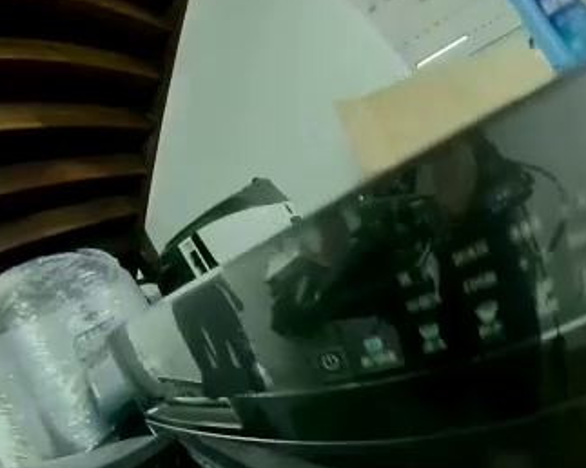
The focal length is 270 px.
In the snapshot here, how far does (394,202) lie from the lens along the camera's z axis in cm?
12.7

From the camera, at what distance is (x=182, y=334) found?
0.195 metres

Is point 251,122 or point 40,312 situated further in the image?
point 251,122

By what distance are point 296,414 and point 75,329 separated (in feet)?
1.664

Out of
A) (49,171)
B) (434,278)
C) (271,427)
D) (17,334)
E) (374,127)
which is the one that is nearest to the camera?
(434,278)

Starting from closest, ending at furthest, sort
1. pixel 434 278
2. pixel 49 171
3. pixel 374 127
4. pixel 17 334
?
pixel 434 278 → pixel 17 334 → pixel 374 127 → pixel 49 171

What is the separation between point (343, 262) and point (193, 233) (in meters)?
0.923

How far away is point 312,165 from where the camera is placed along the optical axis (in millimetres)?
1308

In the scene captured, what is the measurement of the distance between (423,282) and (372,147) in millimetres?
585

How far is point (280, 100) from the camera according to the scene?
1.286 metres

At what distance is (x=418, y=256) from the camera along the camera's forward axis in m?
0.125

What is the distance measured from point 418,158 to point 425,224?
2.7 cm

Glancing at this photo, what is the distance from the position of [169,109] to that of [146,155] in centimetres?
30.0

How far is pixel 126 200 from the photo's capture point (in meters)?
1.513

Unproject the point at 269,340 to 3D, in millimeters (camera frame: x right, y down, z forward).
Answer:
(-12, 64, 161)

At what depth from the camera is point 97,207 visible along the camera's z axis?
51.20 inches

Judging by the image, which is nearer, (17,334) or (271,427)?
(271,427)

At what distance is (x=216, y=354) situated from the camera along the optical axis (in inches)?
7.19

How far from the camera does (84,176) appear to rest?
1096 millimetres

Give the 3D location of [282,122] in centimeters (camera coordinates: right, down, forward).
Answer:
(-3.1, -51.0, 130.4)

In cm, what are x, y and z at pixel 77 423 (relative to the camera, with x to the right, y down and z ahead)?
(-39.0, 35.6, 32.4)

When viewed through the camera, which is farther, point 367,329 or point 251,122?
point 251,122

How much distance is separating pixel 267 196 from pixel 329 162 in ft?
1.264
